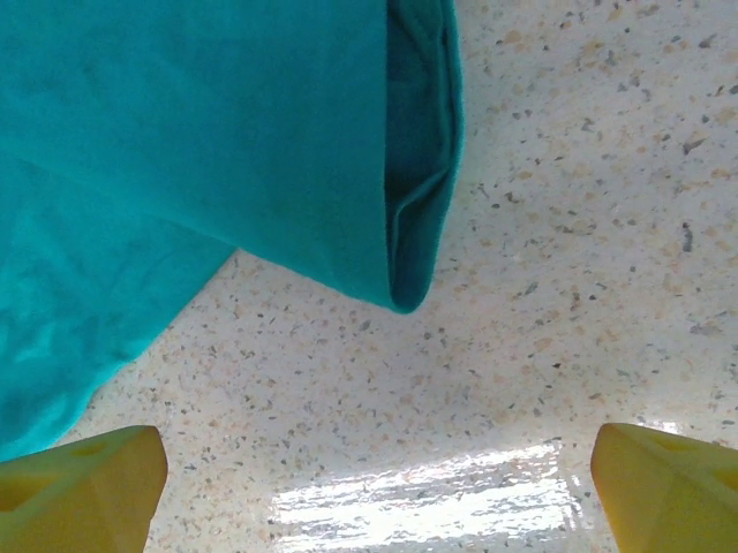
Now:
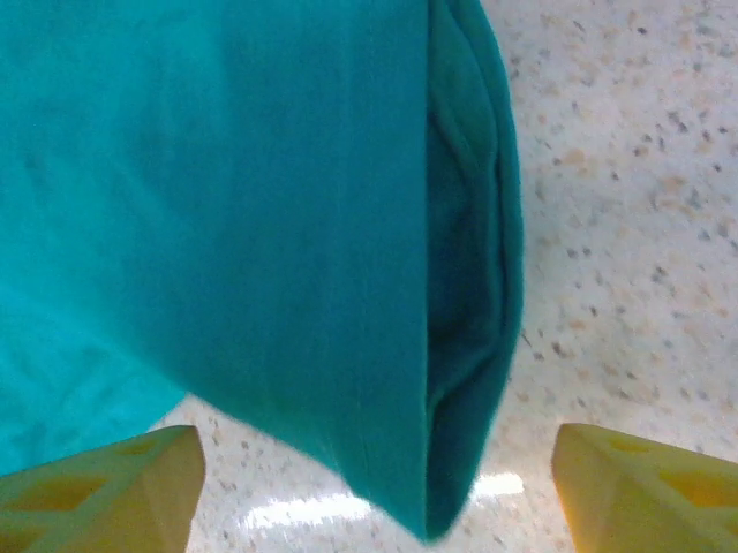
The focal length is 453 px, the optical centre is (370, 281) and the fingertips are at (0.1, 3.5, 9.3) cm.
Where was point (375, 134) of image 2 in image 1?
[346, 16]
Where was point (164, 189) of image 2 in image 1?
[189, 70]
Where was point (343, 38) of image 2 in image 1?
out of view
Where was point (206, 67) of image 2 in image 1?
out of view
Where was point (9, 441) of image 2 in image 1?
[70, 332]
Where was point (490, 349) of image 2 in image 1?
[442, 173]
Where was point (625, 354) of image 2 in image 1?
[566, 195]
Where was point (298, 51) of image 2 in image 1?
out of view
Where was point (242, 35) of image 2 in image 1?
out of view
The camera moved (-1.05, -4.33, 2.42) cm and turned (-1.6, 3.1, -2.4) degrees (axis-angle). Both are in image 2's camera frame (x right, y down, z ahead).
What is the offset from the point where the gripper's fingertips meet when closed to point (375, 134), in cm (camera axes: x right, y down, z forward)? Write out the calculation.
Same point in image 1: (346, 16)
Lens distortion: small
With the camera's turn undone = (346, 16) rotated by (1.6, -3.1, 2.4) degrees = (332, -4)
Shift in y = -4 − 134 = -138 px
Pixels from centre = -4 − 281 = -285 px
Depth = (focal length × move down − pixels from centre × move ahead) / shift = (453 × (-4.33) − (-285) × 2.42) / (-138) = (-1961.49 − (-689.7)) / (-138) = -1271.79 / (-138) = 9.2 cm
Right of the camera = (x − centre x) × depth / focal length = (375 − 370) × 9.2 / 453 = 0.1 cm
Down from the camera = (y − centre y) × depth / focal length = (134 − 281) × 9.2 / 453 = -3.0 cm
Offset = (right, down, depth) − fingertips = (0.1, -3.0, 9.2) − (0.1, 3.5, 9.3) = (0.0, -6.5, -0.1) cm
Between the fingers? no
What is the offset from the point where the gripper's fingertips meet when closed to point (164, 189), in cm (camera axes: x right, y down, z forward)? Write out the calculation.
Same point in image 1: (189, 70)
Lens distortion: small
With the camera's turn undone = (189, 70) rotated by (1.6, -3.1, 2.4) degrees = (167, 41)
Shift in y = 41 − 189 = -148 px
Pixels from centre = 41 − 281 = -240 px
Depth = (focal length × move down − pixels from centre × move ahead) / shift = (453 × (-4.33) − (-240) × 2.42) / (-148) = (-1961.49 − (-580.8)) / (-148) = -1380.69 / (-148) = 9.3 cm
Right of the camera = (x − centre x) × depth / focal length = (164 − 370) × 9.3 / 453 = -4.2 cm
Down from the camera = (y − centre y) × depth / focal length = (189 − 281) × 9.3 / 453 = -1.9 cm
Offset = (right, down, depth) − fingertips = (-4.2, -1.9, 9.3) − (0.1, 3.5, 9.3) = (-4.3, -5.4, 0.0) cm
Between the fingers? no
